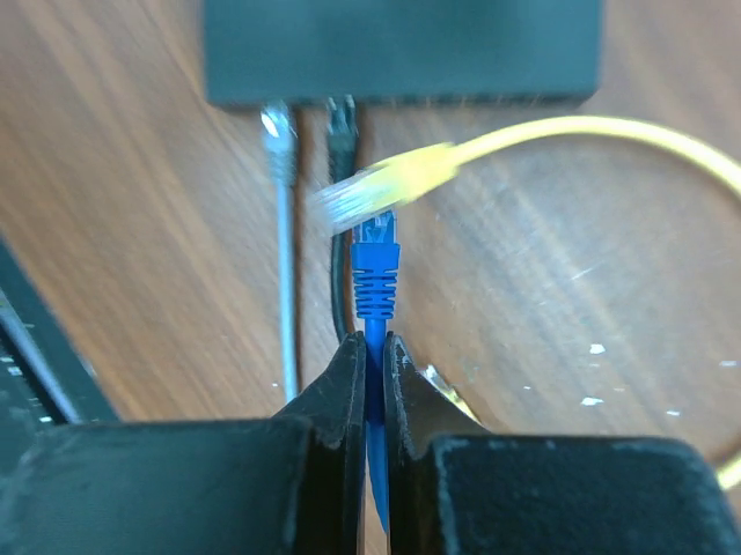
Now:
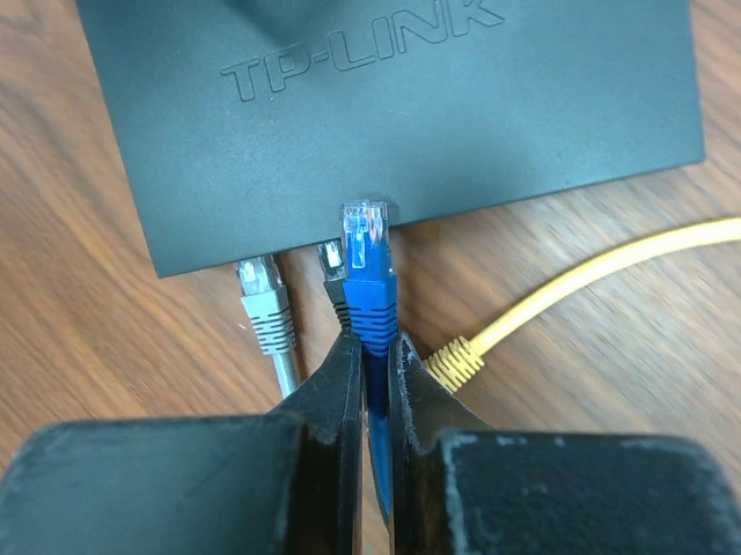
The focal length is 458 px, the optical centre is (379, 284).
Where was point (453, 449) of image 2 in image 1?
on the gripper
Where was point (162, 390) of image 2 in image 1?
[236, 226]
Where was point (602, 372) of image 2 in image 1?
[581, 264]
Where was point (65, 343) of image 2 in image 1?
[155, 173]
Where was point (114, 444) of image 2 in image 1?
on the gripper
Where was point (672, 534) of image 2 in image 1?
on the gripper
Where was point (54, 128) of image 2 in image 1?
out of view
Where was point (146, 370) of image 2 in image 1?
[225, 207]
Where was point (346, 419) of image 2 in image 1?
on the gripper
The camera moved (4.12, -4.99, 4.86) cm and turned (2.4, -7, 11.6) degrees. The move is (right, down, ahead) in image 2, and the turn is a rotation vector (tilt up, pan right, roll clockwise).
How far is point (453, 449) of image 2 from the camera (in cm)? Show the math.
In image 1: it moves with the camera, so can't triangulate
Estimated depth: about 3.4 cm
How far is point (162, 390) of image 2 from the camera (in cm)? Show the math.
In image 1: (236, 226)
Lens distortion: small
Corrected for the turn = (236, 226) rotated by (-2.4, 7, -11.6) degrees = (289, 270)
Shift in x = 289 - 162 = 127 px
Pixels from centre = 289 - 379 = -90 px
Depth = (focal length * move right - pixels from centre * move ahead) / shift = (458 * 4.12 - (-90) * 4.86) / 127 = (1886.96 - (-437.4)) / 127 = 2324.36 / 127 = 18.3 cm
